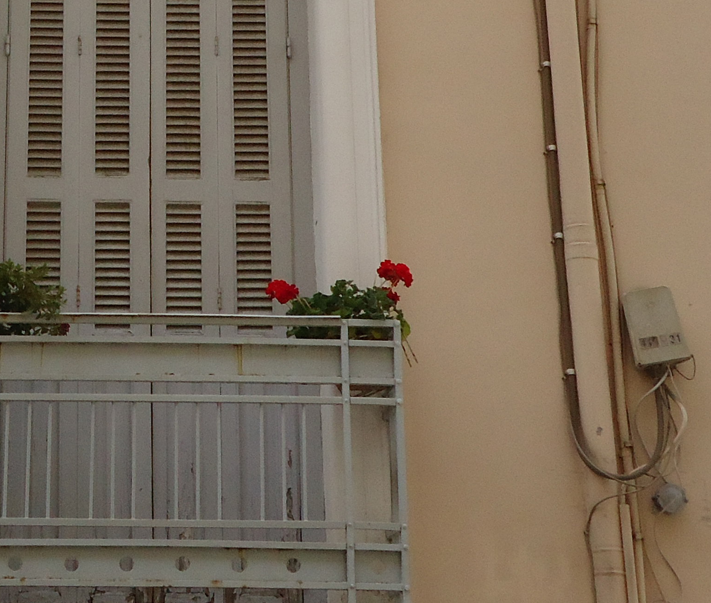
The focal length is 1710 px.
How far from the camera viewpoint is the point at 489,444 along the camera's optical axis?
6452 millimetres

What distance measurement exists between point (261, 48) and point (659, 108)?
5.37 feet

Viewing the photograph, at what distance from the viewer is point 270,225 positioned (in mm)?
6926

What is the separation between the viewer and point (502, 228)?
21.9 ft

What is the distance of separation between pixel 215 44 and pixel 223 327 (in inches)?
48.0

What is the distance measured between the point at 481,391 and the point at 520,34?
146 cm

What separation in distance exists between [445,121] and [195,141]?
104 cm

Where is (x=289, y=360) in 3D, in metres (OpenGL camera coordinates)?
(-0.23, -0.20, -6.00)

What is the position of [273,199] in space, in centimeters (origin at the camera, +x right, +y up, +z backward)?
(-33, 42, -696)

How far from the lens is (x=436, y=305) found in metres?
6.55

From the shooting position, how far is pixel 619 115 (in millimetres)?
6840

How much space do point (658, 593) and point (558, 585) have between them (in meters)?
0.37

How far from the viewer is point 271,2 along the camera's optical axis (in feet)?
23.5

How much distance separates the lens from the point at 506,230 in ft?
21.9

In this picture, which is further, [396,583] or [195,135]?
[195,135]

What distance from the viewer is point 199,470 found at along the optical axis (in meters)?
6.60

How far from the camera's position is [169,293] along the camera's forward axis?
681cm

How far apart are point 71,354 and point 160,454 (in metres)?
0.85

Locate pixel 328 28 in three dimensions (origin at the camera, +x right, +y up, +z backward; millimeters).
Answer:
(-106, 1082, -6757)
